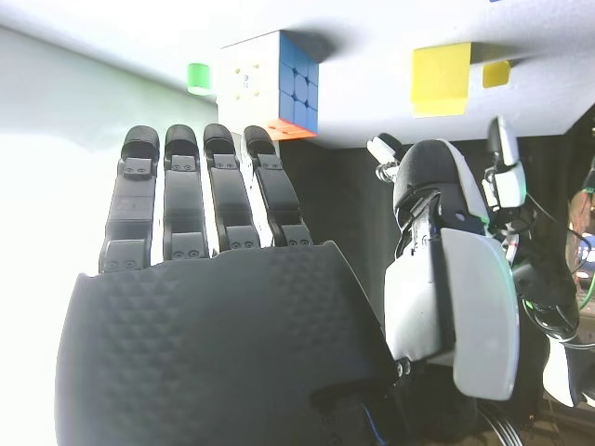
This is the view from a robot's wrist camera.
viewer distance to the point at column 59, row 238: 38 cm
farther object (the point at column 296, row 23 | the point at column 201, row 108): the point at column 201, row 108
viewer distance to the point at column 380, row 69: 44 cm
